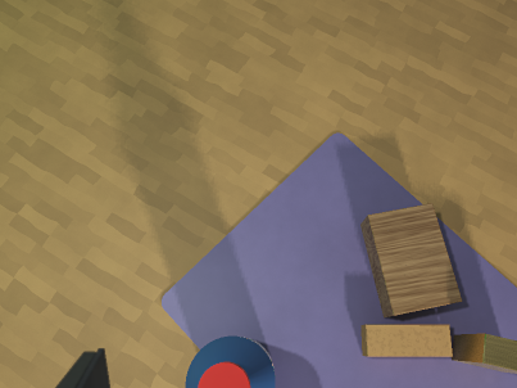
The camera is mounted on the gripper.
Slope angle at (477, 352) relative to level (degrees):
89
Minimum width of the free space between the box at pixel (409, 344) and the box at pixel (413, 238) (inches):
0.3
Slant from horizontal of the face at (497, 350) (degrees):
0
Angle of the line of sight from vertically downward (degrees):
17
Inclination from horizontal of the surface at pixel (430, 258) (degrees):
0
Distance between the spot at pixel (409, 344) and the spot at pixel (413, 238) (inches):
3.7
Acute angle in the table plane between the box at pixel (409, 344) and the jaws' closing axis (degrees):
1
